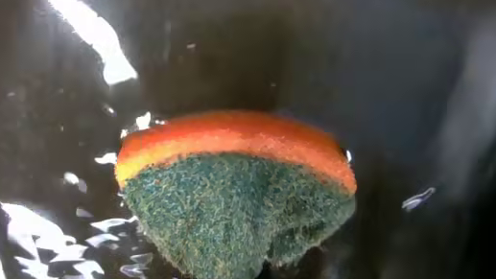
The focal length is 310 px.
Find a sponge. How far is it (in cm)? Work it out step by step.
Position in the image: (235, 176)
Endpoints: (156, 245), (303, 125)
Span in pixels = √((303 - 156)² + (245 - 125)²) = 190 px
True span ≈ 4.8 cm
Distance = focal length × true span / span in pixels = 310 × 4.8 / 190 = 7.8 cm
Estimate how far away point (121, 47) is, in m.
0.081
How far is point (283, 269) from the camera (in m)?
0.098
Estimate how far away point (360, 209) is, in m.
0.094
